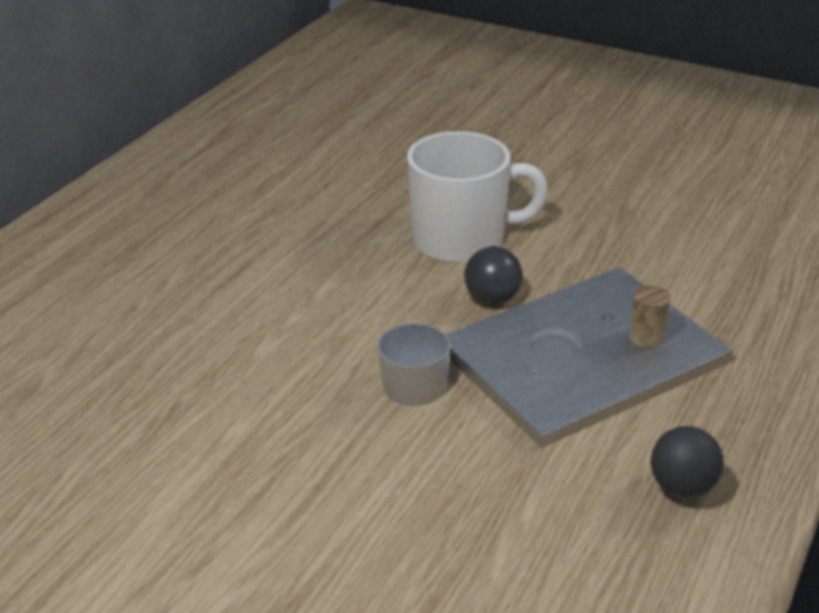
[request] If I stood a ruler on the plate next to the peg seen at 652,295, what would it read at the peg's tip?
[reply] 3 cm.
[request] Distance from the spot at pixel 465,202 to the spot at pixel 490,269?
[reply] 7 cm.
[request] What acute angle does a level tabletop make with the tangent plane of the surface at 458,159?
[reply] 88°.
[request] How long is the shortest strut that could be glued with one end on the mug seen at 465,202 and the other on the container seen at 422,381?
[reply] 13 cm.
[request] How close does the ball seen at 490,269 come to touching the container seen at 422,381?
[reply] 7 cm.
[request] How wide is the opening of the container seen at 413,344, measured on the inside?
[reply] 4 cm.
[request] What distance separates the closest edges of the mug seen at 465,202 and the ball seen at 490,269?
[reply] 3 cm.
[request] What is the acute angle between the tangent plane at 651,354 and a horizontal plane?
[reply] 2°.
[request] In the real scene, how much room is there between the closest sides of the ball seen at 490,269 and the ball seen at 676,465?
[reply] 18 cm.
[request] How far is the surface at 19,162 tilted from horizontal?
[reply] 90°.
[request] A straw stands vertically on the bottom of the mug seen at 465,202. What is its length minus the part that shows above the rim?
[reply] 6 cm.
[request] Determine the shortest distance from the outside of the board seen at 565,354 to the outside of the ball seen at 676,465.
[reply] 5 cm.
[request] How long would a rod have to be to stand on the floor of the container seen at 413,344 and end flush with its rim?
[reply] 3 cm.
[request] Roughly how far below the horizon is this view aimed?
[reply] 36°.
